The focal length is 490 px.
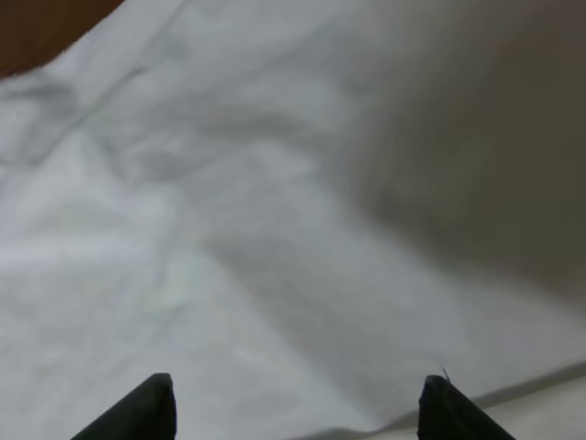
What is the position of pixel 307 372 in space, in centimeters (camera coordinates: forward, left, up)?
(17.1, -0.5, -5.4)

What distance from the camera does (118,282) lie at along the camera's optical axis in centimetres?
21.7

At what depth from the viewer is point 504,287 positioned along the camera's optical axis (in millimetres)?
142

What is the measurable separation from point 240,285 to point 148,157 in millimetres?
72

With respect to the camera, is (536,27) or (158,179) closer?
(536,27)

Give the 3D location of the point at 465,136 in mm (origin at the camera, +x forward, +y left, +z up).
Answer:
(150, -54, 26)

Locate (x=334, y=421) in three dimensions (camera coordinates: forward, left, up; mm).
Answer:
(165, -15, -70)

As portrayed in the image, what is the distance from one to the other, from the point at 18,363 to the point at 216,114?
172mm

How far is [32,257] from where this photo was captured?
248mm

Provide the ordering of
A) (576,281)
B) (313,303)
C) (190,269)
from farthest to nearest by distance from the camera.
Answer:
(190,269) > (313,303) > (576,281)

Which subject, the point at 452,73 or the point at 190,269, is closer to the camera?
the point at 452,73

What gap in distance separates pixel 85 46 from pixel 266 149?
0.117m

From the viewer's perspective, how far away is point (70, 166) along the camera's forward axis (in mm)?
235

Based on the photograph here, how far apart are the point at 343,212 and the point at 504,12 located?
79 millimetres

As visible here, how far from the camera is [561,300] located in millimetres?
135

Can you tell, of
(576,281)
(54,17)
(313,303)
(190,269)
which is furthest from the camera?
(54,17)

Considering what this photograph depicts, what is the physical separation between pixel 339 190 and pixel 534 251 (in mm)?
65

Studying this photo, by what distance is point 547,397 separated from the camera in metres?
0.135

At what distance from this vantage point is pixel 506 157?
0.144m

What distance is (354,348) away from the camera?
0.536 ft

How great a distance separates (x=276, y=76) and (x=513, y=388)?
13.2cm

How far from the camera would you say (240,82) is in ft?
0.624

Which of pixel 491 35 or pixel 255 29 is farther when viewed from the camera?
pixel 255 29
